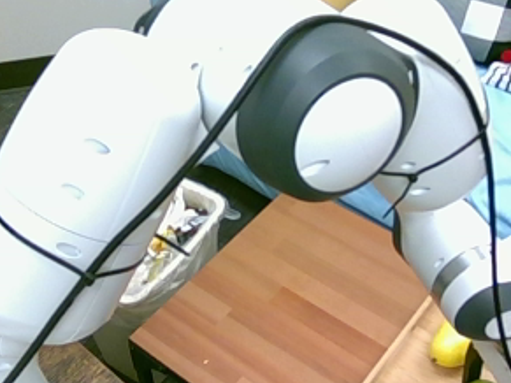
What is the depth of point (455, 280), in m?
0.696
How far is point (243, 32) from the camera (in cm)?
40.3
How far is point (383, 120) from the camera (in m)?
0.377
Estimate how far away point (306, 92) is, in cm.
36.1
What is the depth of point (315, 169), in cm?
37.8
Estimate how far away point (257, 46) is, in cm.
39.2
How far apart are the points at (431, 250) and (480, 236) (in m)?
0.051
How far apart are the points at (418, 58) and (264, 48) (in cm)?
11.9
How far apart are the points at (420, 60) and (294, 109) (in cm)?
13.2
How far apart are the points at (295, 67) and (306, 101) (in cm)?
2.0
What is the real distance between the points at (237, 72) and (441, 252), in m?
0.406
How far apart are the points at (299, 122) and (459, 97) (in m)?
0.164
